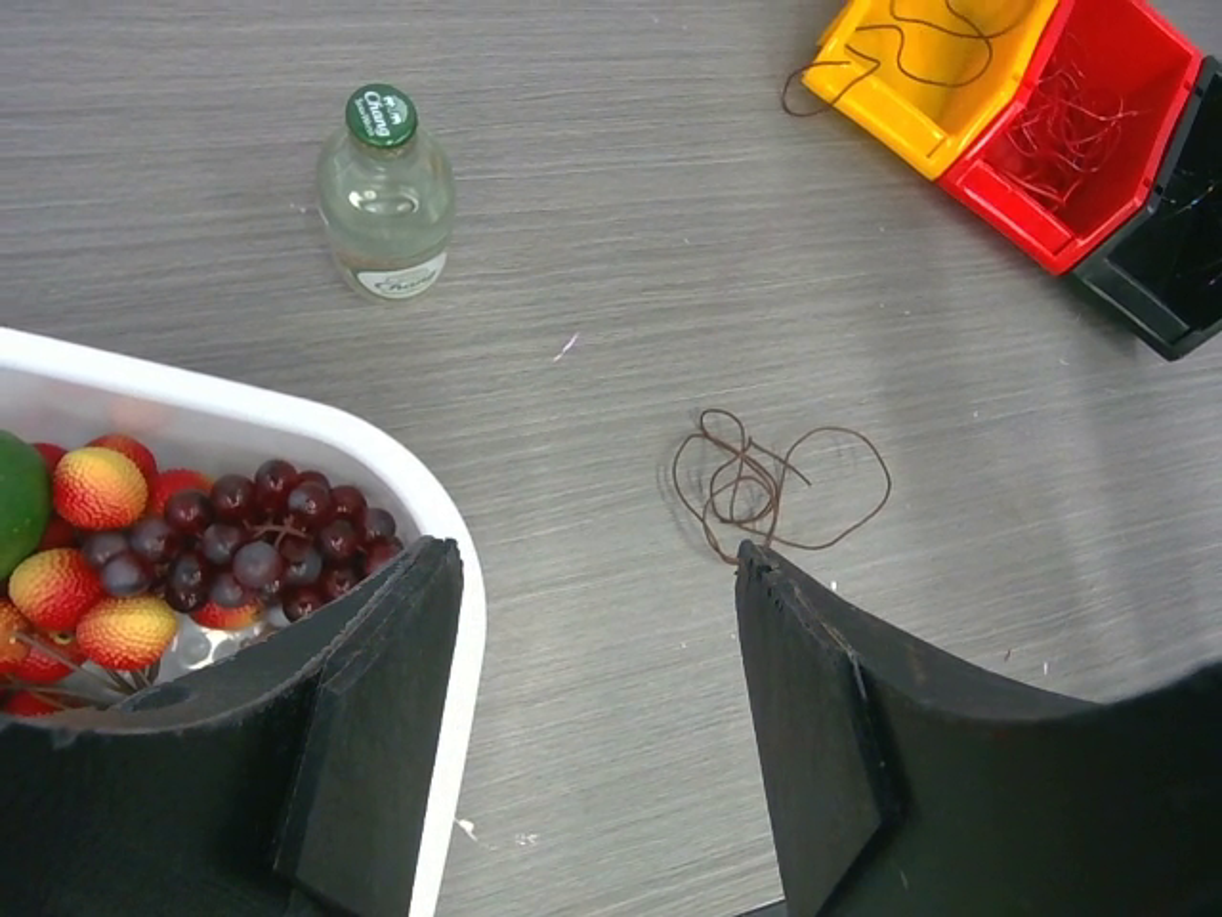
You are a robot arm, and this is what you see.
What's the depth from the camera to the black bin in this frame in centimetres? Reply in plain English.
Roughly 56.4cm.
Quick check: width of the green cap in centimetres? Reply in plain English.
That'd be about 2.6cm.
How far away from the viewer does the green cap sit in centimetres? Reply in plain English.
I'd say 29.1cm.
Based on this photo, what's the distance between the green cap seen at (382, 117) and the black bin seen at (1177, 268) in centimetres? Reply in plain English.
About 58.7cm.
